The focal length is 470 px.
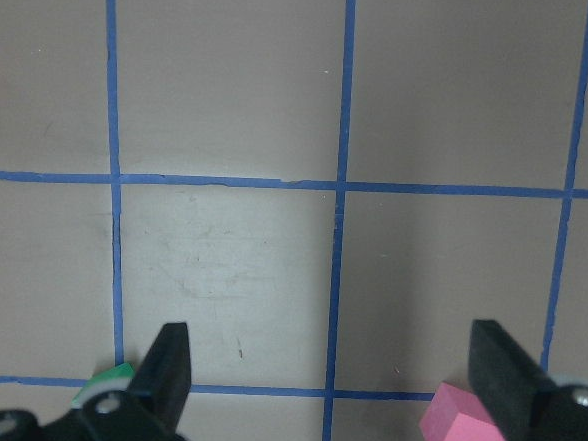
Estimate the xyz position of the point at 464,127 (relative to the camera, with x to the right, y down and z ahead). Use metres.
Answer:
(0.176, -0.096, 0.481)

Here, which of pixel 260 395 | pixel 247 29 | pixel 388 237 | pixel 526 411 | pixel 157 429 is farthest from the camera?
pixel 260 395

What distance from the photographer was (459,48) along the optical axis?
0.467m

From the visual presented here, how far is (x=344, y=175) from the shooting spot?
0.491 m

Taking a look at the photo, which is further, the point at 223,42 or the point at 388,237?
the point at 388,237

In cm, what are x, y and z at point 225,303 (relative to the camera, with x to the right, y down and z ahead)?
(-7.6, 9.2, 51.7)

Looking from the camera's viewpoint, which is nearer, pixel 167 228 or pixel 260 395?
pixel 167 228

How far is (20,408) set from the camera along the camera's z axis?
1.780 feet

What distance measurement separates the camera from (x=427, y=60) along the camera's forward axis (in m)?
0.470

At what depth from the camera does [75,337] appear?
52.6 centimetres

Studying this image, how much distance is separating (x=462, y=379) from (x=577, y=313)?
0.477 feet

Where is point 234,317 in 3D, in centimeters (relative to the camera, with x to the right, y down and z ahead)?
(-6.6, 10.8, 52.0)

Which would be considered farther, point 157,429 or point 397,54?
point 397,54

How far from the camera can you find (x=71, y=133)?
0.487 meters

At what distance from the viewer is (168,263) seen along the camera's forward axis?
1.674ft

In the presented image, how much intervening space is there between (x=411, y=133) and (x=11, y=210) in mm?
432

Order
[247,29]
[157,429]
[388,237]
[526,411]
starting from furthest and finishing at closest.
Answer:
[388,237] > [247,29] > [526,411] > [157,429]

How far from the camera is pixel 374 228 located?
500 millimetres

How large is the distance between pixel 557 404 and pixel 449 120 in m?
0.421

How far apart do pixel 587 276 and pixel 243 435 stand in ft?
1.392

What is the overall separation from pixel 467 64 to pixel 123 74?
0.349 m

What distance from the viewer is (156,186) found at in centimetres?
49.5

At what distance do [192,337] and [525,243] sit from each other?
37.8 centimetres
